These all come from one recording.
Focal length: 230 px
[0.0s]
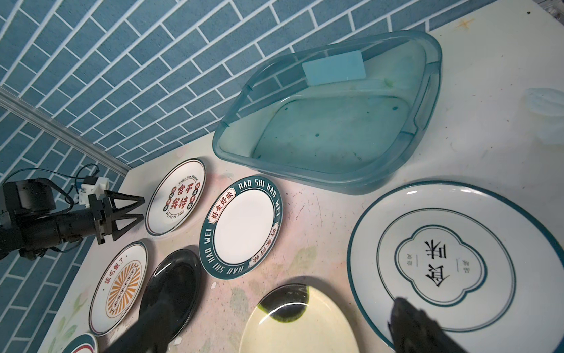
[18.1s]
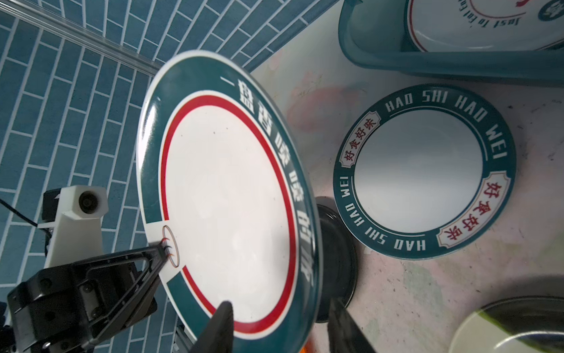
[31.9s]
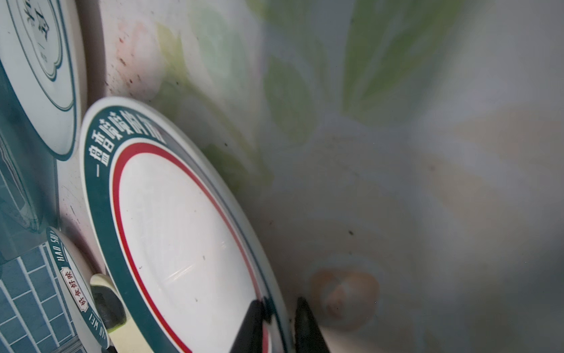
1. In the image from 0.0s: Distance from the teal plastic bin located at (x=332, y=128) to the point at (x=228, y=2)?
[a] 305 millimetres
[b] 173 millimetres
[a]
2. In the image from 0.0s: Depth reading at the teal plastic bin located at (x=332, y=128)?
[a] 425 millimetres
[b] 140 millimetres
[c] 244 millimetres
[a]
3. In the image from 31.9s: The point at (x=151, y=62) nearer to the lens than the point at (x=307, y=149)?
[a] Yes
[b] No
[b]
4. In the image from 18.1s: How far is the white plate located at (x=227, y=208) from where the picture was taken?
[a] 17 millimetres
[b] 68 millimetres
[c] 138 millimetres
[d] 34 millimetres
[c]
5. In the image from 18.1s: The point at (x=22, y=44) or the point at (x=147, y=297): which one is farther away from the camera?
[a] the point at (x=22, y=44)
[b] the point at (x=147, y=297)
[a]
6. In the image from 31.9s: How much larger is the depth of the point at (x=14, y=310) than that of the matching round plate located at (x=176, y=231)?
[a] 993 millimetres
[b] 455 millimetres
[b]
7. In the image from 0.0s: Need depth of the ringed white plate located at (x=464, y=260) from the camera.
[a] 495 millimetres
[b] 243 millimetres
[b]
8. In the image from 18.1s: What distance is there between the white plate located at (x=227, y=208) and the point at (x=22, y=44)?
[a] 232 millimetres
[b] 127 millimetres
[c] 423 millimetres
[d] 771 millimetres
[d]
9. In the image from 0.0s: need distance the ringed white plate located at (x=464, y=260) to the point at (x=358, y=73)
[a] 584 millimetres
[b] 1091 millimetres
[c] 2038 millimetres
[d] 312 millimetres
[d]
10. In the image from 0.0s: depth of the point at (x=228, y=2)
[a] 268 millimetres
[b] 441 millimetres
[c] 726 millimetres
[b]
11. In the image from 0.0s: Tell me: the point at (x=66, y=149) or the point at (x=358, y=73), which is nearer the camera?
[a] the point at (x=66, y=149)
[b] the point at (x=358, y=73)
[b]
